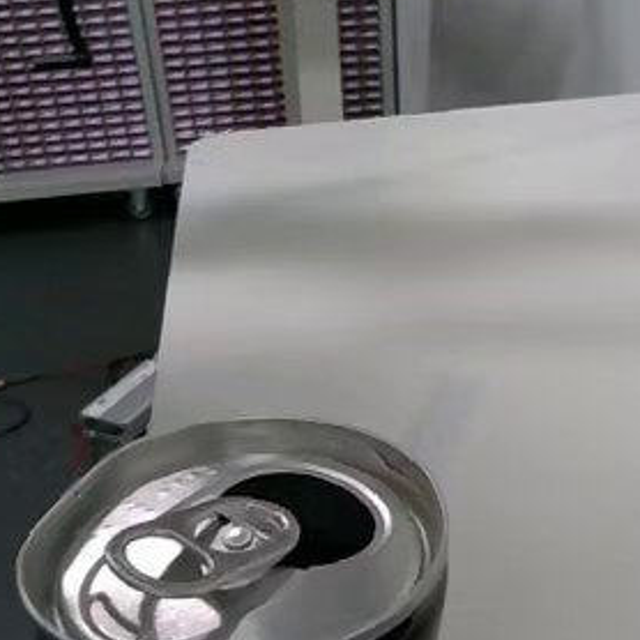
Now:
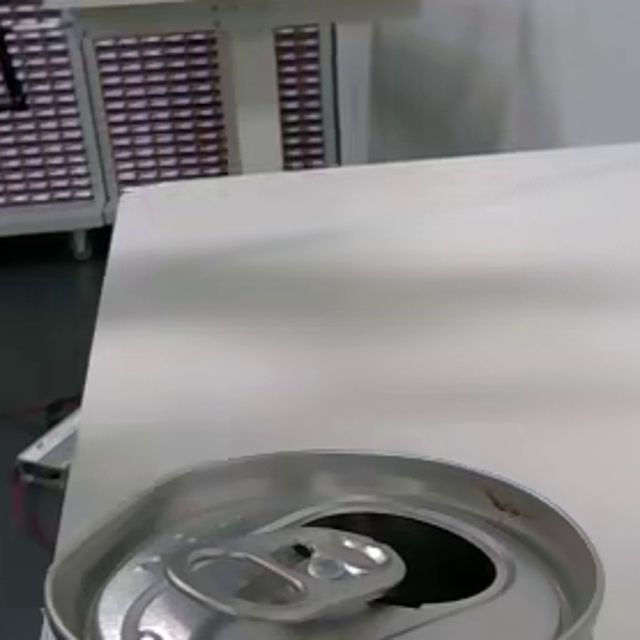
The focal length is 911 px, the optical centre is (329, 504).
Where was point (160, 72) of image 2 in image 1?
[218, 28]
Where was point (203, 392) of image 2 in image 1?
[273, 328]
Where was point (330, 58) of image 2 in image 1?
[390, 10]
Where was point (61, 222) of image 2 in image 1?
[119, 181]
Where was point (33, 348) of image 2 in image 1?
[94, 307]
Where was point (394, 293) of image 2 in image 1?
[458, 235]
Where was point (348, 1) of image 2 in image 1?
out of view
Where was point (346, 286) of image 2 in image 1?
[410, 229]
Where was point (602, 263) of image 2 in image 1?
out of view
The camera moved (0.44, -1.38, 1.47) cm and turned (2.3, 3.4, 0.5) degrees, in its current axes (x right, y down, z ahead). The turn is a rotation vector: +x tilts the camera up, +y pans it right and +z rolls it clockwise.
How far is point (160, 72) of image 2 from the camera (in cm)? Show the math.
Same point in image 1: (218, 28)
Lens distortion: too large to triangulate
Depth by eye ~ 292.2 cm
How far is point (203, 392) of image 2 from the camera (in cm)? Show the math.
Same point in image 1: (273, 328)
Lens distortion: small
Without the rotation = (273, 328) rotated by (-2.3, -3.4, -0.5) degrees = (218, 366)
Disparity in y = 366 - 392 = -26 px
Pixels from centre = 366 - 504 = -138 px
Depth = (focal length * move down - pixels from centre * move ahead) / disparity = (911 * (-1.38) - (-138) * 1.47) / (-26) = (-1257.18 - (-202.86)) / (-26) = -1054.32 / (-26) = 40.6 cm
